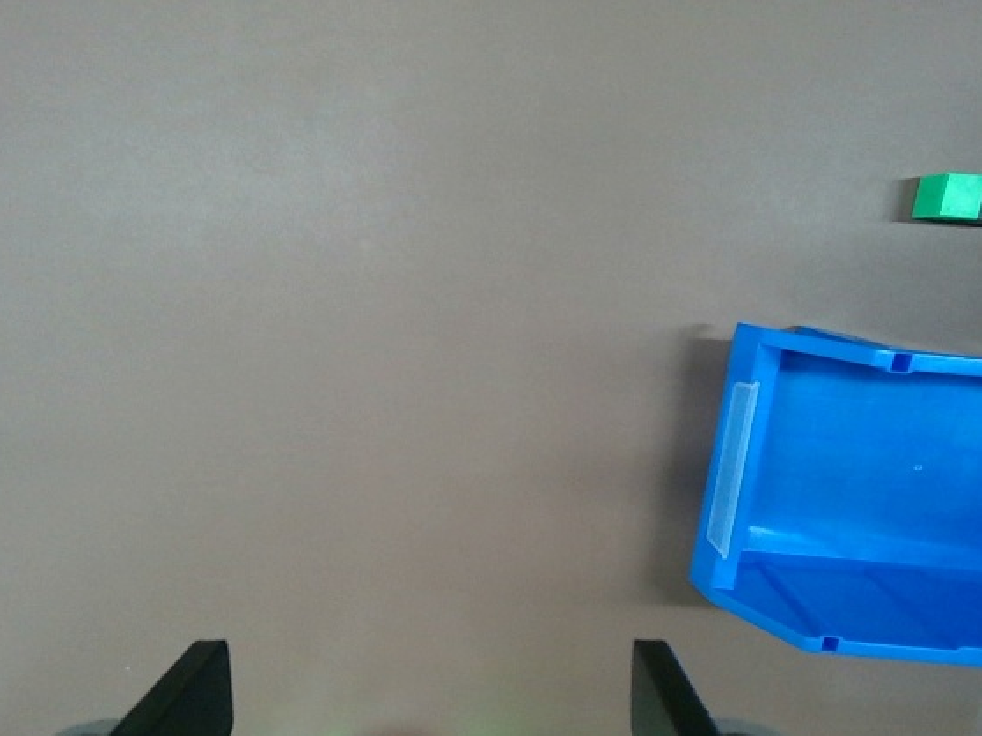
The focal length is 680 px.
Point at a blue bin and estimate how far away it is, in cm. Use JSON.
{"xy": [866, 522], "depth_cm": 65.6}
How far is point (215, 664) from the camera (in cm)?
14.3
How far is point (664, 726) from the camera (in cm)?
12.3
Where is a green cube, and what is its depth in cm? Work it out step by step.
Location: (949, 196)
Opposite edges: (948, 221), (951, 172)
Apparent size = √((951 - 948)² + (221 - 172)²) = 49 px
True size ≈ 3.8 cm
Depth = focal length × true size / apparent size = 680 × 3.8 / 49 = 52.7 cm
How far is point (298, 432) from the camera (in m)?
0.66
